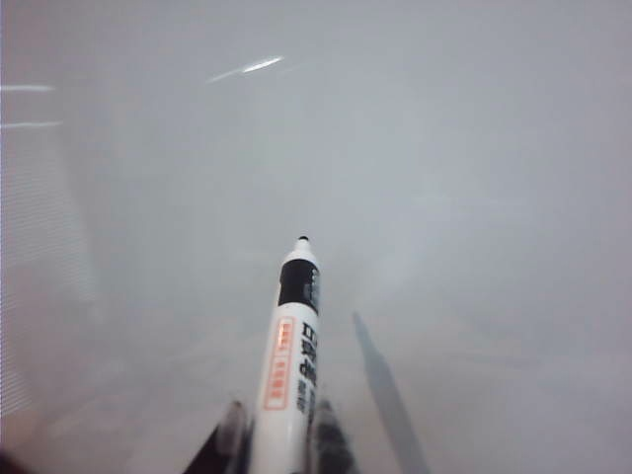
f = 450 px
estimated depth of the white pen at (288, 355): 0.107 meters
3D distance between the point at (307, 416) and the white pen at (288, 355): 0.016 meters
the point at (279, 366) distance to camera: 0.104 meters
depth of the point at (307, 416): 0.095 meters
